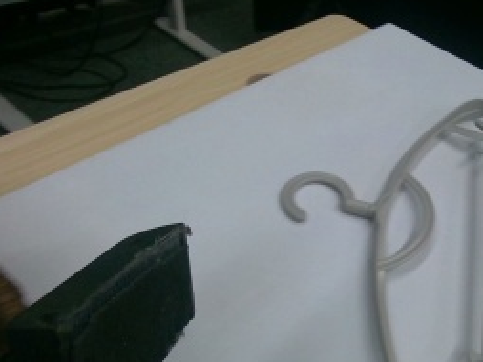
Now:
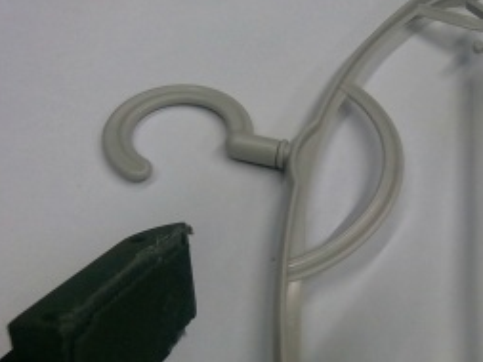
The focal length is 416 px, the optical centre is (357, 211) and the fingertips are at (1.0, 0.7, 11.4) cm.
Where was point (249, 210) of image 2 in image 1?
[355, 238]
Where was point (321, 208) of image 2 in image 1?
[391, 238]
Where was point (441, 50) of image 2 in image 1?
[459, 150]
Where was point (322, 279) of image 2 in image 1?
[394, 271]
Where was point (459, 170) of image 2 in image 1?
[466, 222]
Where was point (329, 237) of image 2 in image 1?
[397, 252]
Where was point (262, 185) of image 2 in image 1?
[360, 226]
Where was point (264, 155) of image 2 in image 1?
[361, 210]
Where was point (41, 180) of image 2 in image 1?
[254, 218]
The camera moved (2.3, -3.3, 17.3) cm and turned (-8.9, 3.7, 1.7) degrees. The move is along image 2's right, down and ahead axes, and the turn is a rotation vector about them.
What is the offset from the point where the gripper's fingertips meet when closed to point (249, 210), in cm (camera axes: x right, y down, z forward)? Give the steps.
In image 1: (355, 238)
Lens distortion: small
Corrected for the turn = (355, 238) rotated by (8.9, -3.7, -1.7) degrees = (328, 174)
Disparity in x = 328 - 249 = 79 px
Pixels from centre = 328 - 357 = -29 px
Depth = (focal length × move right - pixels from centre × move ahead) / disparity = (416 × 2.3 - (-29) × 17.3) / 79 = (956.8 - (-501.7)) / 79 = 1458.5 / 79 = 18.5 cm
Right of the camera = (x - centre x) × depth / focal length = (249 - 357) × 18.5 / 416 = -4.8 cm
Down from the camera = (y - centre y) × depth / focal length = (210 - 211) × 18.5 / 416 = 0.0 cm
Offset = (right, down, depth) - fingertips = (-4.8, 0.0, 18.5) - (1.0, 0.7, 11.4) = (-5.8, -0.7, 7.1) cm
If I closed now, would that point be between the fingertips? no
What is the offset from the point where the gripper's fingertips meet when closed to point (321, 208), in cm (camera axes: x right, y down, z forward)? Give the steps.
In image 1: (391, 238)
Lens distortion: small
Corrected for the turn = (391, 238) rotated by (8.9, -3.7, -1.7) degrees = (364, 173)
Disparity in x = 364 - 321 = 43 px
Pixels from centre = 364 - 357 = 7 px
Depth = (focal length × move right - pixels from centre × move ahead) / disparity = (416 × 2.3 - 7 × 17.3) / 43 = (956.8 - 121.1) / 43 = 835.7 / 43 = 19.4 cm
Right of the camera = (x - centre x) × depth / focal length = (321 - 357) × 19.4 / 416 = -1.7 cm
Down from the camera = (y - centre y) × depth / focal length = (208 - 211) × 19.4 / 416 = -0.1 cm
Offset = (right, down, depth) - fingertips = (-1.7, -0.1, 19.4) - (1.0, 0.7, 11.4) = (-2.7, -0.8, 8.0) cm
If I closed now, would that point be between the fingertips? no
